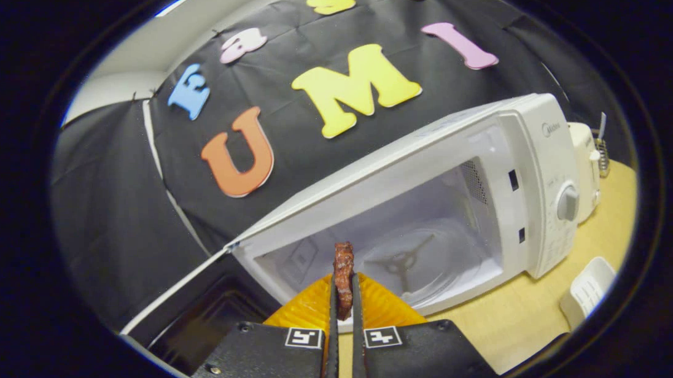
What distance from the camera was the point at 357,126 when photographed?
1.888 ft

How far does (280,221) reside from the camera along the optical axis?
0.669 ft

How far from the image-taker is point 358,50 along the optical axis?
1.702ft

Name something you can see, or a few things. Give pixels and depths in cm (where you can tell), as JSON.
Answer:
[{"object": "glass turntable", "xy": [408, 254]}, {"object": "food", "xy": [344, 273], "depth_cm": 13.2}, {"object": "microwave oven", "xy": [532, 175]}]

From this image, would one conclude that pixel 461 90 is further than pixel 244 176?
No

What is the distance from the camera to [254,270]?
221mm

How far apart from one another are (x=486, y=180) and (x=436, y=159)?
5.9 cm

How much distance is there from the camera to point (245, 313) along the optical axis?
0.17 meters

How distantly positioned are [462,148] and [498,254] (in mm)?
163

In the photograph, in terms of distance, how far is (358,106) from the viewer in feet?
1.84

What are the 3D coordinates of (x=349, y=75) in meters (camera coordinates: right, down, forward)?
(0.042, -0.420, 0.546)

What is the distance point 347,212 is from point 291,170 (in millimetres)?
487

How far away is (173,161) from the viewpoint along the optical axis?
0.70m

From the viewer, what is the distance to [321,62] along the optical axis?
1.784ft

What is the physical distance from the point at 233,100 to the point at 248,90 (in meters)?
0.08

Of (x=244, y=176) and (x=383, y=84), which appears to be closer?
(x=383, y=84)

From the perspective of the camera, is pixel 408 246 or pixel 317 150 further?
pixel 317 150

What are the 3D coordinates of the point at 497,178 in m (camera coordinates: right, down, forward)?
(0.151, -0.013, 0.140)
